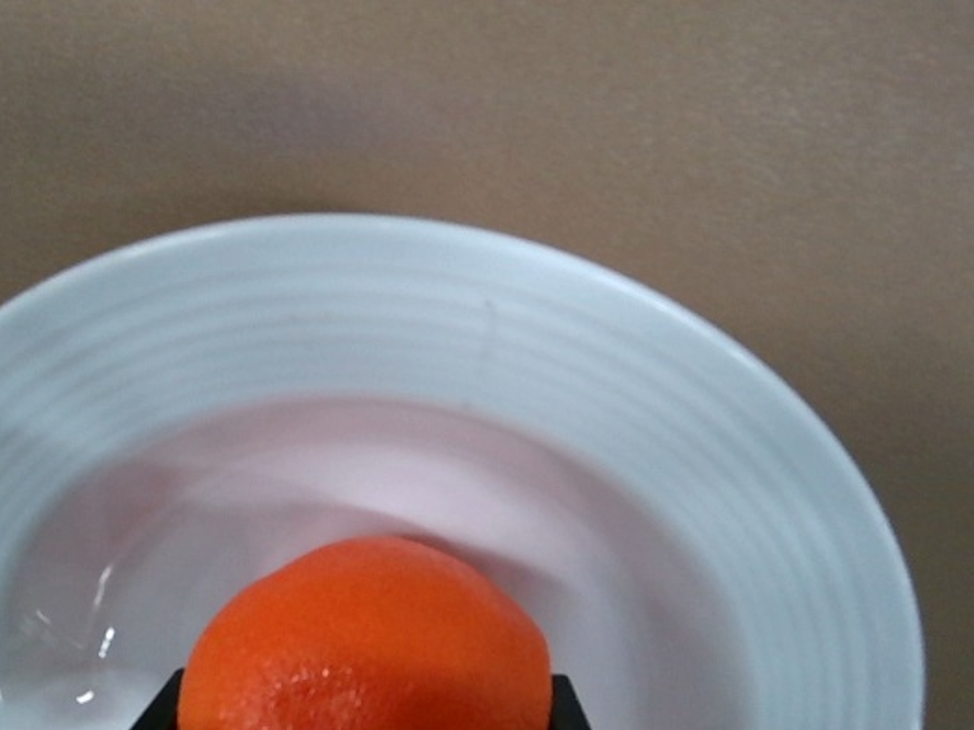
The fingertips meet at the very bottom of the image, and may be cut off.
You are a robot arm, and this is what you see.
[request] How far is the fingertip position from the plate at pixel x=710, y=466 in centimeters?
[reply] around 9.4 cm
